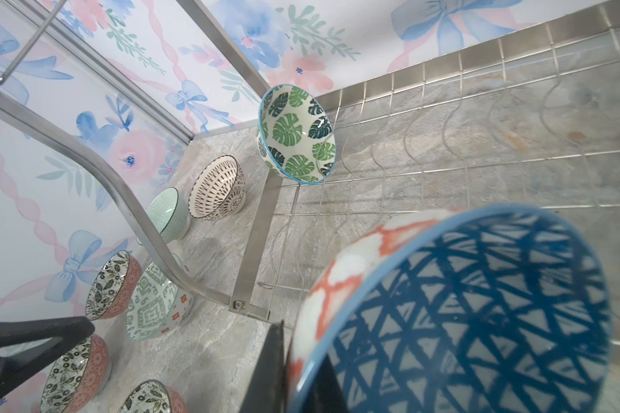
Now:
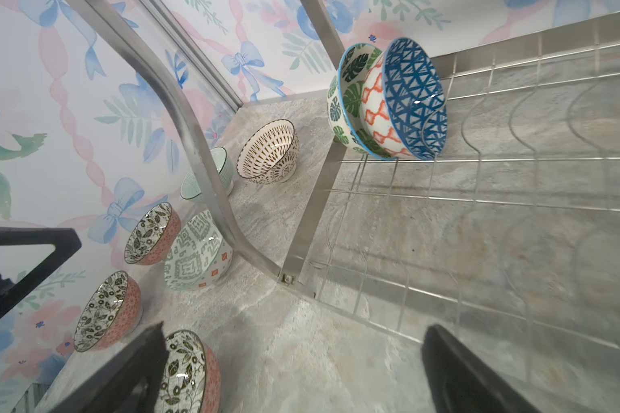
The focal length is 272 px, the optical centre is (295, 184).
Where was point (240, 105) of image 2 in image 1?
[191, 137]
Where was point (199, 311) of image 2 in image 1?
[168, 355]
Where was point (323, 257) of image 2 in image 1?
[271, 279]
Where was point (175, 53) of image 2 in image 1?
[116, 97]
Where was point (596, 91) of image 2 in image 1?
[472, 109]
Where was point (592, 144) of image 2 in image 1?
[470, 156]
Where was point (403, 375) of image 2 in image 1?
hidden
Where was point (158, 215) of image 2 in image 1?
[118, 264]
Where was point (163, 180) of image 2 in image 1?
[120, 224]
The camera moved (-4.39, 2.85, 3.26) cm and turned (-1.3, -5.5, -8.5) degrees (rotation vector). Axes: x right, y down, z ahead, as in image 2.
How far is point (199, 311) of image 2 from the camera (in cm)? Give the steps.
Same point in image 1: (168, 355)
Lens distortion: small, but non-square pixels can throw off triangulation
Estimated depth ~ 39.5 cm
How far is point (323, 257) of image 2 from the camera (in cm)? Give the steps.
Same point in image 1: (271, 279)
Lens distortion: small, but non-square pixels can throw off triangulation
Estimated depth ~ 33.2 cm
